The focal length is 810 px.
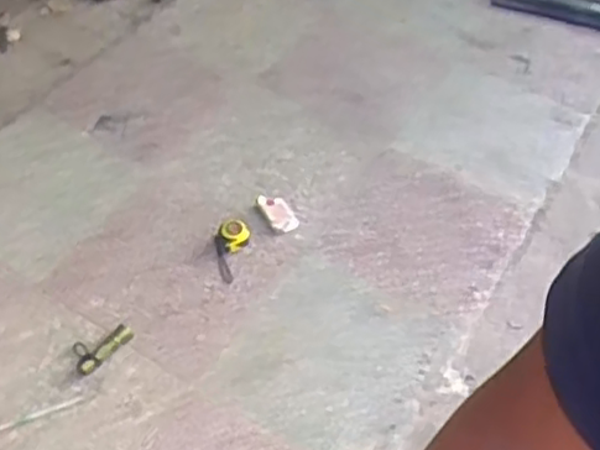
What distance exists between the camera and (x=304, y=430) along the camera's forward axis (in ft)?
4.801

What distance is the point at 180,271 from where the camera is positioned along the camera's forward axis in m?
1.678

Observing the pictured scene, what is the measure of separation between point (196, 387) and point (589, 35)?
1.400 metres

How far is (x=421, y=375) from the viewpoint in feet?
5.064

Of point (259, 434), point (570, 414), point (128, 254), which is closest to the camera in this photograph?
point (570, 414)

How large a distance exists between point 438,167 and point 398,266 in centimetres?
31.6

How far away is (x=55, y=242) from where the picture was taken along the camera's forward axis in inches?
68.43

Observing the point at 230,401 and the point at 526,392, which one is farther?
the point at 230,401

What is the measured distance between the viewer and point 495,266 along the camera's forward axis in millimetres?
1703

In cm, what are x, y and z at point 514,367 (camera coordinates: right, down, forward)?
(9.2, 6.1, 35.1)

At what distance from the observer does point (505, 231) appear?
5.762 ft

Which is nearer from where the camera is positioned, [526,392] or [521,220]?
[526,392]

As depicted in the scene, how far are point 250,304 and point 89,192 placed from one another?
1.543 feet

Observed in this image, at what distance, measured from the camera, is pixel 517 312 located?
162.8cm

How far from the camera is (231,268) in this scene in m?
1.693

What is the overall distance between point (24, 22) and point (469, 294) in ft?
4.780

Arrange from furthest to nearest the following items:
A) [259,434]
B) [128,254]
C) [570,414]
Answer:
[128,254], [259,434], [570,414]

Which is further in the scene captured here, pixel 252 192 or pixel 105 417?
pixel 252 192

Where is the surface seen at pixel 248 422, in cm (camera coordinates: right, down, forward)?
(-9.4, 35.5, 145.6)

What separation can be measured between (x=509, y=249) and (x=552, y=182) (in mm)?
210

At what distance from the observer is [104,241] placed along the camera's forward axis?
1.723 m

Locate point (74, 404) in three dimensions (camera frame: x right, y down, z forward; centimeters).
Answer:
(-41.6, 33.2, 148.4)

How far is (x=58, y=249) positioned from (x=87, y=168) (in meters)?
0.213
